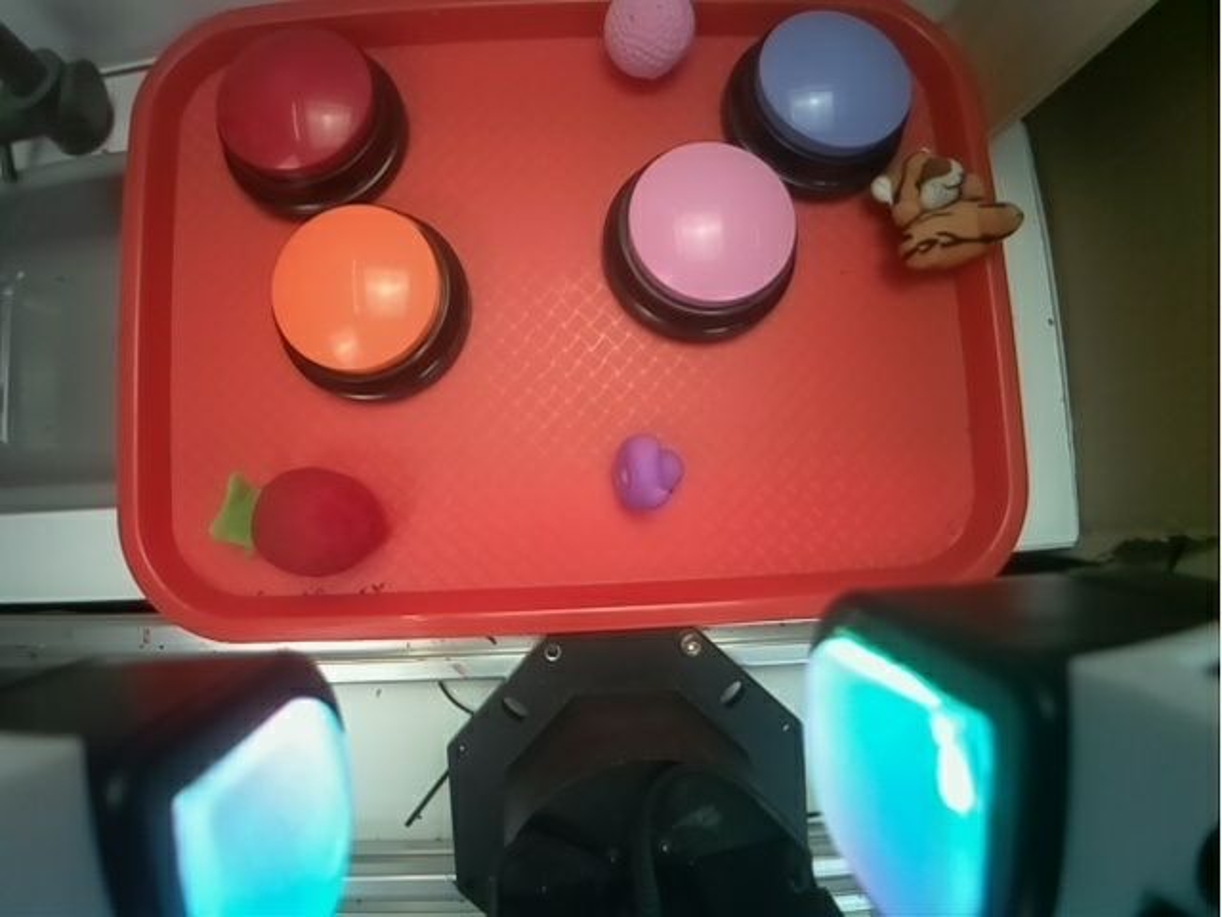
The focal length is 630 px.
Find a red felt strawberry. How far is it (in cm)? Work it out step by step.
Position in the image: (317, 522)
Endpoints: (228, 488), (377, 546)
Span in the image = sqrt((377 - 228)^2 + (546 - 488)^2) = 160 px
Real span ≈ 6.5 cm
Depth = focal length * real span / span in the image = 630 * 6.5 / 160 = 25.6 cm
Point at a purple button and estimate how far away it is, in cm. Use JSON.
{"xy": [831, 86], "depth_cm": 25.6}
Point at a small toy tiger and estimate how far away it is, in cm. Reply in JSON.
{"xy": [944, 213], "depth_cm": 26.4}
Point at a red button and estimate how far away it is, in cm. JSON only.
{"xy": [298, 106], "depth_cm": 25.8}
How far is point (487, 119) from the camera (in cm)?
29.0
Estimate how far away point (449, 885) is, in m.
0.275
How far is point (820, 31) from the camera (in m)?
0.257
